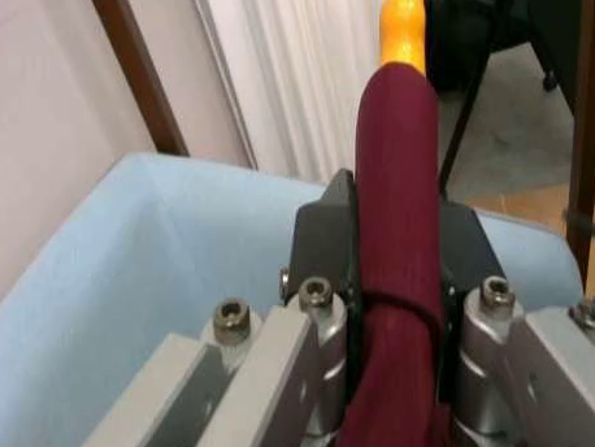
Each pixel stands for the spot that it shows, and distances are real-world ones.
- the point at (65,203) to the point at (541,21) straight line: 113.1 centimetres
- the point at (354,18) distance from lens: 101.3 centimetres
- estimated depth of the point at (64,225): 66.2 centimetres
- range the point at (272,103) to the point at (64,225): 65.2 centimetres
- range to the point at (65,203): 73.2 centimetres
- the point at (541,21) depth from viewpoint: 103.2 centimetres
